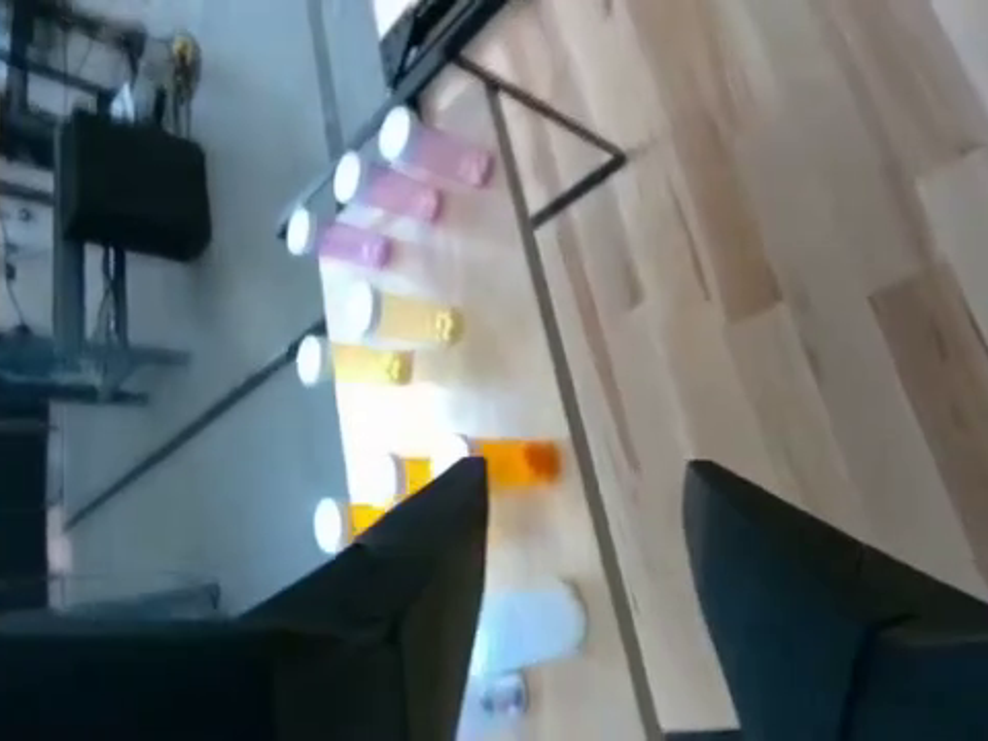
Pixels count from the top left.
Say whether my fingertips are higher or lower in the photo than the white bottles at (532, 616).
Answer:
higher
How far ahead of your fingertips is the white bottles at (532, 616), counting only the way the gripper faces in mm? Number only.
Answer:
176
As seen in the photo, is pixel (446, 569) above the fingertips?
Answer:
no
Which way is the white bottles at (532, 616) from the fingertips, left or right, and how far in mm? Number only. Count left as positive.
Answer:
13
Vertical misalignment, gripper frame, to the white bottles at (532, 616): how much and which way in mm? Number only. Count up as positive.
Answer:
-171
